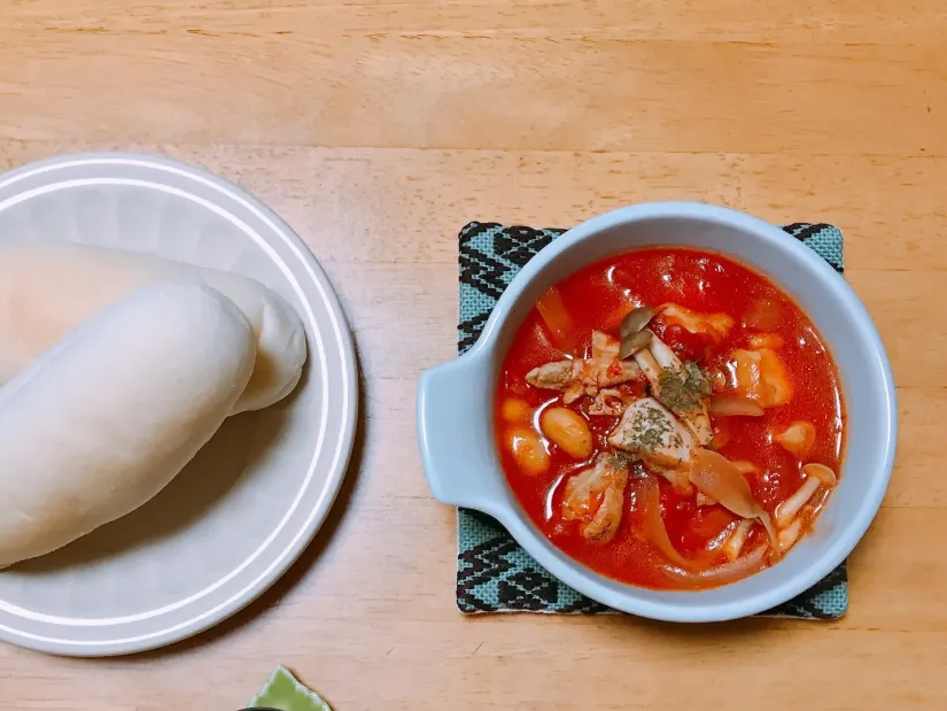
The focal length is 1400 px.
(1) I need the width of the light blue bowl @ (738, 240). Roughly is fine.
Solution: About 5 inches
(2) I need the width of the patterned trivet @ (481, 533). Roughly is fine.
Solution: About 5 inches
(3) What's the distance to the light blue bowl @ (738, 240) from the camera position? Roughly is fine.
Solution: About 15 inches
